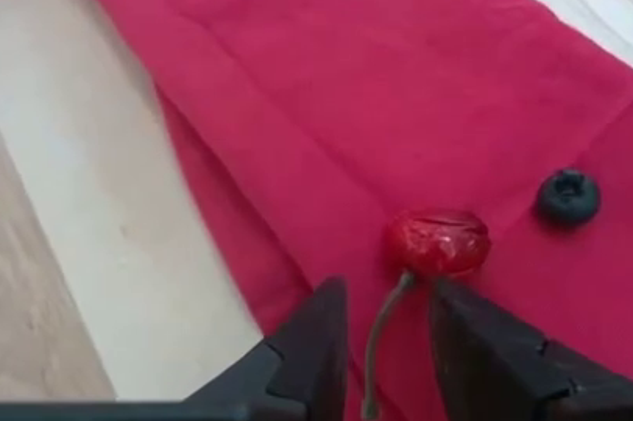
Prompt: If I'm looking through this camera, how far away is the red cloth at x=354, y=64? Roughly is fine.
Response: The red cloth at x=354, y=64 sits about 16 centimeters away.

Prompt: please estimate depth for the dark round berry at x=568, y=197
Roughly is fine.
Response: I'd estimate 13 centimeters.

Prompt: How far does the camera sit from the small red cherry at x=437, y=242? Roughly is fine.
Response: That's 12 centimeters.

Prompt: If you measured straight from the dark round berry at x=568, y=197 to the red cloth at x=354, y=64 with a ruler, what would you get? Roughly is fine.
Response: My estimate is 7 centimeters.

